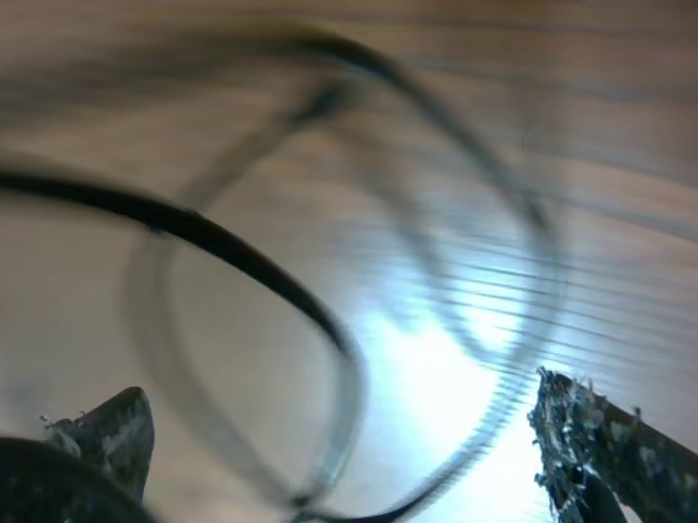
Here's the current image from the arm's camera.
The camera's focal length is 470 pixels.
<question>Depth estimate for the point at (178, 453), please.
(a) 22 inches
(b) 12 inches</question>
<answer>b</answer>
<question>If I'm looking through this camera, how far away is the point at (452, 23)?
(a) 3 inches
(b) 1 inch
(c) 6 inches</question>
<answer>c</answer>
<question>please estimate depth for the point at (695, 333)
(a) 13 inches
(b) 27 inches
(c) 6 inches</question>
<answer>c</answer>
<question>Estimate the camera's range to the point at (224, 69).
(a) 4 inches
(b) 8 inches
(c) 3 inches
(d) 1 inch</question>
<answer>b</answer>
<question>The point at (271, 490) vs the point at (119, 443), which is nearer the lens?
(a) the point at (271, 490)
(b) the point at (119, 443)</question>
<answer>b</answer>
<question>Give the 3D distance separating the point at (452, 23) and the point at (695, 333).
(a) 3 inches
(b) 5 inches</question>
<answer>b</answer>
<question>What is the distance between the camera and the point at (624, 472)?
(a) 3 inches
(b) 1 inch
(c) 5 inches</question>
<answer>a</answer>
